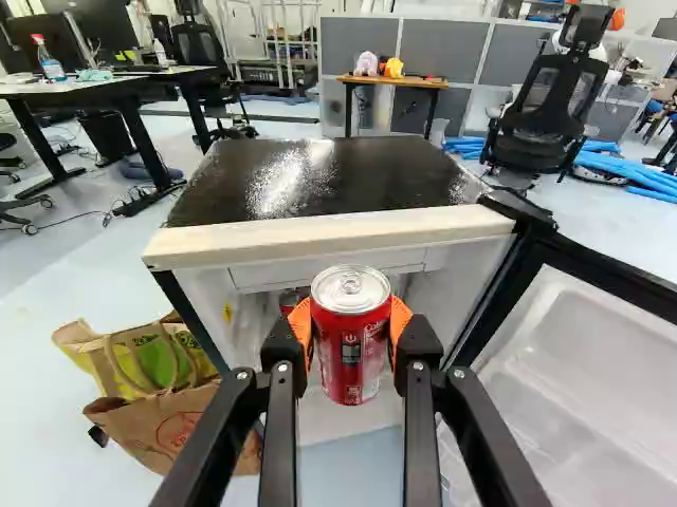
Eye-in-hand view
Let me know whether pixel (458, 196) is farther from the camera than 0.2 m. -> yes
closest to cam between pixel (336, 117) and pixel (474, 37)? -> Pixel (474, 37), by the look of it.
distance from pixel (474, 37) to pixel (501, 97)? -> Roughly 0.66 m in a straight line.
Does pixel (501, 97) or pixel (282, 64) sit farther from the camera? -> Pixel (282, 64) is further away.
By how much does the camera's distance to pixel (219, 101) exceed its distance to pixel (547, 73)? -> Just about 1.13 m.
